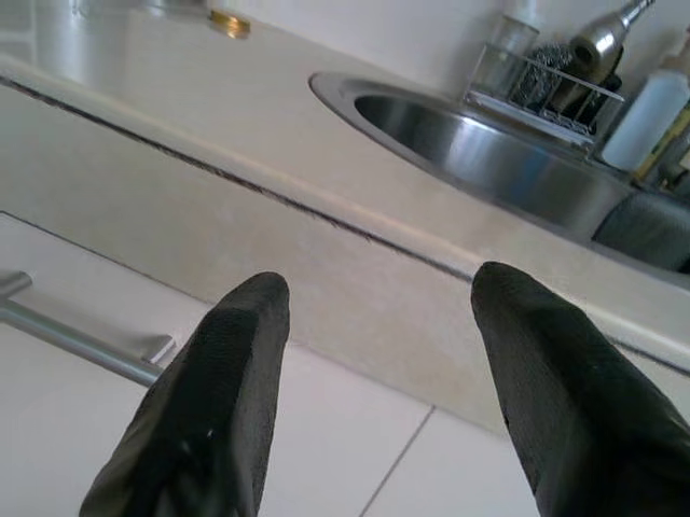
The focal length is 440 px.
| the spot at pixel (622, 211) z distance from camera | 54.4 centimetres |
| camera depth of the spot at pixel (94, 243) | 23.1 centimetres |
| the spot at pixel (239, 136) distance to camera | 21.8 centimetres |
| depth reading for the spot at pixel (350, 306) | 20.8 centimetres |
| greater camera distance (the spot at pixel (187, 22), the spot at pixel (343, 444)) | The spot at pixel (187, 22) |
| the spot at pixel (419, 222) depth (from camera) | 20.0 centimetres |
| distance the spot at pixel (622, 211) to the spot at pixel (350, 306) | 48.5 centimetres |
